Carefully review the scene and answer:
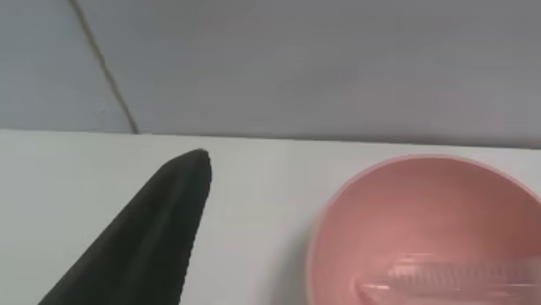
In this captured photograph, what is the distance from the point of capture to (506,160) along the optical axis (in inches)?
14.01

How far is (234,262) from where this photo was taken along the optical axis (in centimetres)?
32.4

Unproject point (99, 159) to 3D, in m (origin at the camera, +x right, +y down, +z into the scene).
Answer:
(-0.125, 0.006, 0.379)

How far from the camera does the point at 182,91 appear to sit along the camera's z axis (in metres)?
0.349

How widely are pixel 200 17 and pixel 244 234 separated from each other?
0.143m

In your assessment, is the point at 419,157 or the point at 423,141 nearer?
the point at 419,157

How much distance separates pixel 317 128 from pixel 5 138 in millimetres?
237

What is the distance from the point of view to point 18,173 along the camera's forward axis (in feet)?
1.232

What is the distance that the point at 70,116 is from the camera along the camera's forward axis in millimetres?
381

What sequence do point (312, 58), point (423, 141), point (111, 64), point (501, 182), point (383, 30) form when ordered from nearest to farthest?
1. point (501, 182)
2. point (383, 30)
3. point (312, 58)
4. point (111, 64)
5. point (423, 141)

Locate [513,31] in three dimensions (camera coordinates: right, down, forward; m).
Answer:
(0.147, -0.073, 0.279)

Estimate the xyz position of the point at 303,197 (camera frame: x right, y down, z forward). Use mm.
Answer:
(25, 33, 348)

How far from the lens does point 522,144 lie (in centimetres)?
36.3

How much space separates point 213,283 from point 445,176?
0.164m

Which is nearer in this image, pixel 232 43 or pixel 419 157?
pixel 419 157

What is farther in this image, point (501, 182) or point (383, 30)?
point (383, 30)

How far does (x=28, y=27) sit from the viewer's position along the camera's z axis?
0.315 meters

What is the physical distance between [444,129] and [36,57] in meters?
0.285

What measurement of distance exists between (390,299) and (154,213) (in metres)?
0.228

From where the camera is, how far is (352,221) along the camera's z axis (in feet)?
0.915

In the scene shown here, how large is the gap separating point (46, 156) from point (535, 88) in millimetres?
358

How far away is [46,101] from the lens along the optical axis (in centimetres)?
37.0

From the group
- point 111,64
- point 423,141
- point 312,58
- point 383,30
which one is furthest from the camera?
point 423,141
